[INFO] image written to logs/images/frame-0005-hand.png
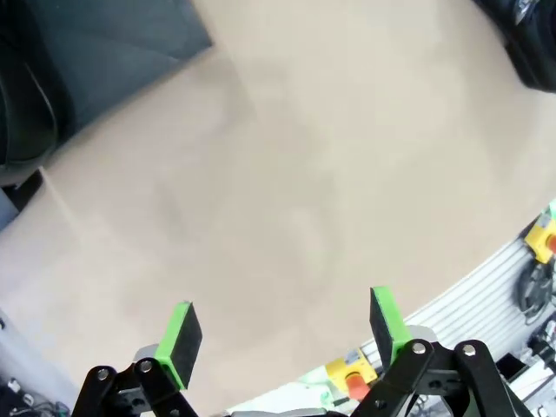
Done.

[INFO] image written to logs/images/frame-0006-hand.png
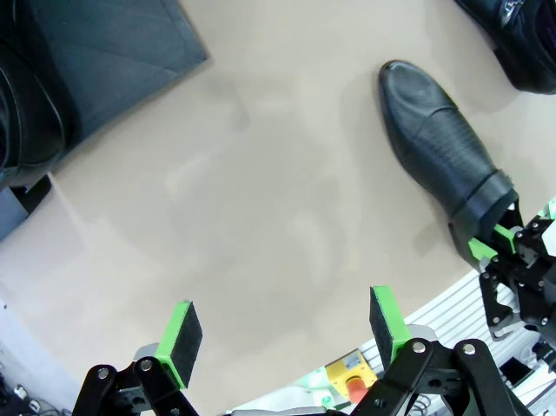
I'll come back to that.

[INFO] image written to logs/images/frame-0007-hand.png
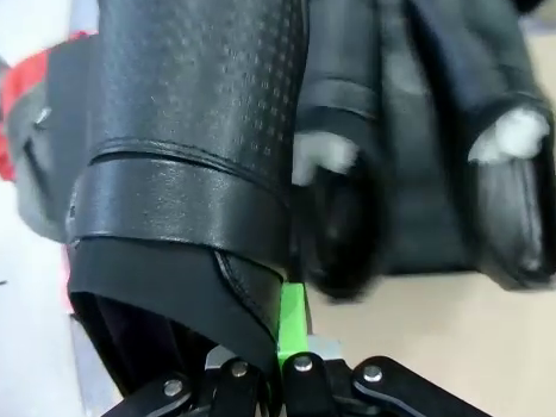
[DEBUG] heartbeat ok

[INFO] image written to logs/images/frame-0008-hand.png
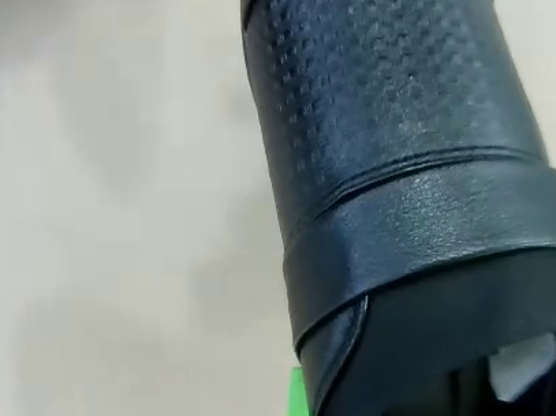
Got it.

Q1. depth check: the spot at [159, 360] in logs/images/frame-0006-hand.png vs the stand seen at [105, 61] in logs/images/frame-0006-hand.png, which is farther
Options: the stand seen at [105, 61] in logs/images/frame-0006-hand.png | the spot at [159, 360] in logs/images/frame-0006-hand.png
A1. the stand seen at [105, 61] in logs/images/frame-0006-hand.png

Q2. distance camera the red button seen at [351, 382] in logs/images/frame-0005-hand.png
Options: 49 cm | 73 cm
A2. 49 cm

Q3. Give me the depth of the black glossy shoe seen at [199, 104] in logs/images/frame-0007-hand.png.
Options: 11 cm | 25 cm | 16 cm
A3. 11 cm

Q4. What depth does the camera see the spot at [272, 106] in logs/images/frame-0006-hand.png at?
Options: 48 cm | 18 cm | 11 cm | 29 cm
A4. 29 cm

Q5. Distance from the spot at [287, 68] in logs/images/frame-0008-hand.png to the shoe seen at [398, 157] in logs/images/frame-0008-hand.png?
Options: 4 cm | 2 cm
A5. 4 cm

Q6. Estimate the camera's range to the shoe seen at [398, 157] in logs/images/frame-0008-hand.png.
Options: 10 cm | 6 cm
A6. 10 cm

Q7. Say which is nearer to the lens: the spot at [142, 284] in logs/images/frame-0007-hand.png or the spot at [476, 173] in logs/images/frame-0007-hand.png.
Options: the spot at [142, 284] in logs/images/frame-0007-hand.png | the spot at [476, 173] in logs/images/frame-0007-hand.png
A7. the spot at [142, 284] in logs/images/frame-0007-hand.png

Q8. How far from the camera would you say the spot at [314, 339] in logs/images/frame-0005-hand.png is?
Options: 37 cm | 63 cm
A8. 37 cm

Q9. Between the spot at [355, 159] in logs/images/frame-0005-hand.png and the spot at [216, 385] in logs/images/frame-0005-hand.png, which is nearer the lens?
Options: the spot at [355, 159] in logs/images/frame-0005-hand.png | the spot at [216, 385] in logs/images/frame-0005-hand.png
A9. the spot at [355, 159] in logs/images/frame-0005-hand.png

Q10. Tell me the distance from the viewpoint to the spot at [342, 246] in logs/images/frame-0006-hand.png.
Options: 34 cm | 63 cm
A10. 34 cm

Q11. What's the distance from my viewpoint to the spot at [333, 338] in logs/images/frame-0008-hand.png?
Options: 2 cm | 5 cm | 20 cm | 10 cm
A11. 10 cm

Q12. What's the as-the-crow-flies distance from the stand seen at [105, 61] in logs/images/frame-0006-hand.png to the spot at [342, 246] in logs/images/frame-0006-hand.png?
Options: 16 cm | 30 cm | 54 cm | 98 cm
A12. 30 cm

